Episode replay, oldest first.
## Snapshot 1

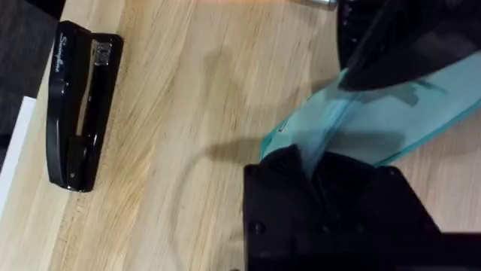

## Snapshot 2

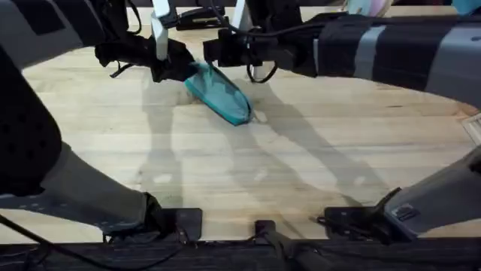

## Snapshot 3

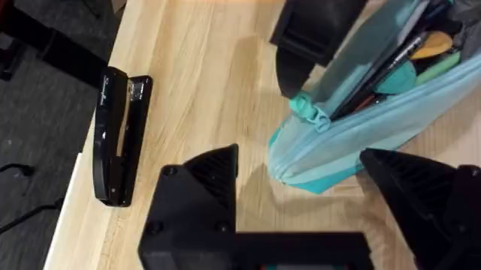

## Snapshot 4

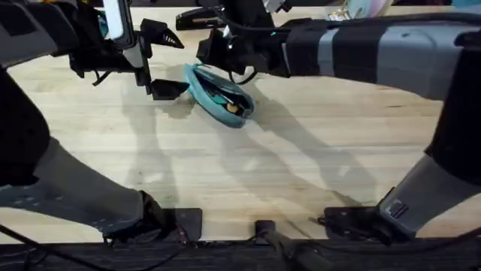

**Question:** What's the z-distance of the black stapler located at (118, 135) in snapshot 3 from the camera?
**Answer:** ~35.3 cm

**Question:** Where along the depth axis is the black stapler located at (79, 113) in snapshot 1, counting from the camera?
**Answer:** ~29.3 cm

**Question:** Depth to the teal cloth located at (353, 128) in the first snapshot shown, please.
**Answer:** ~18.2 cm

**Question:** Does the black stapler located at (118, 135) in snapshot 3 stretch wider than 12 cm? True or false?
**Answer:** false

